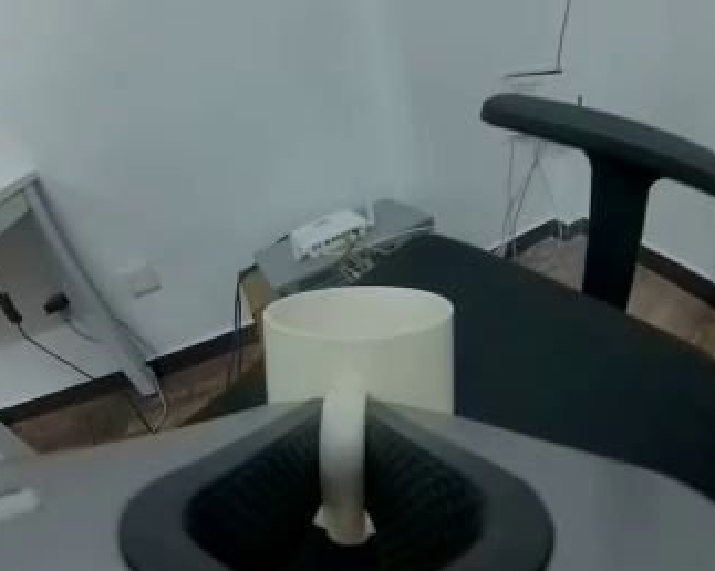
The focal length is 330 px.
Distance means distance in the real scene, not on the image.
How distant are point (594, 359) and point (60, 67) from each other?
103.4 centimetres

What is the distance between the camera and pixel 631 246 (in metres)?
0.276

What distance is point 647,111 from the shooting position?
0.701 meters

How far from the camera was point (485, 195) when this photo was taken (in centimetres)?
98.7

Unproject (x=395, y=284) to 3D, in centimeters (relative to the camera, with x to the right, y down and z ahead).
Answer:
(4.1, -0.1, 36.4)

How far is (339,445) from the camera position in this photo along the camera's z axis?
10.5 centimetres

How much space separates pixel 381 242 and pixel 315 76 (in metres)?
0.442

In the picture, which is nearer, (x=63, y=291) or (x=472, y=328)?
(x=472, y=328)

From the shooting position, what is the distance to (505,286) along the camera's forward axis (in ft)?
1.095

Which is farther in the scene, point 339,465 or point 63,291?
point 63,291

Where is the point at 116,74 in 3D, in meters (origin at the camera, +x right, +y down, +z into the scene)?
(-0.537, -0.452, 0.544)

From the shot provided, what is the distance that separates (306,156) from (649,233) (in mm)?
1086

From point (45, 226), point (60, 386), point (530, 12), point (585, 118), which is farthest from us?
point (60, 386)

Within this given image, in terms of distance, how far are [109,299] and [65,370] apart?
0.347 meters

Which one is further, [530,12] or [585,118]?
[530,12]

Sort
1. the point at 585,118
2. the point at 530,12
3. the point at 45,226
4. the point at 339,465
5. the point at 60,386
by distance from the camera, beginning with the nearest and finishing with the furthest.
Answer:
the point at 339,465, the point at 585,118, the point at 45,226, the point at 530,12, the point at 60,386

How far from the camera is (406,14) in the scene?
66.5 centimetres

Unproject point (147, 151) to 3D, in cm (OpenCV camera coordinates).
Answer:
(-49.8, -30.5, 66.3)

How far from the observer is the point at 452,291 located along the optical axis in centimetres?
34.3

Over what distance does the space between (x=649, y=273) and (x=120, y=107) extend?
5.343 feet

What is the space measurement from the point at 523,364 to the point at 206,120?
0.784 m

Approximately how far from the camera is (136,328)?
882mm

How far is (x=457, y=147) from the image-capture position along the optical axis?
0.878 m
